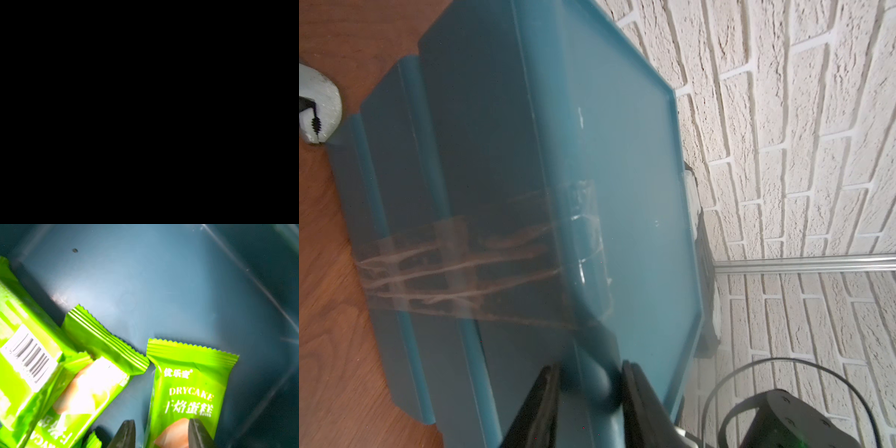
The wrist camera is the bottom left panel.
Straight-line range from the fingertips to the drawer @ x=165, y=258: 97 millimetres.
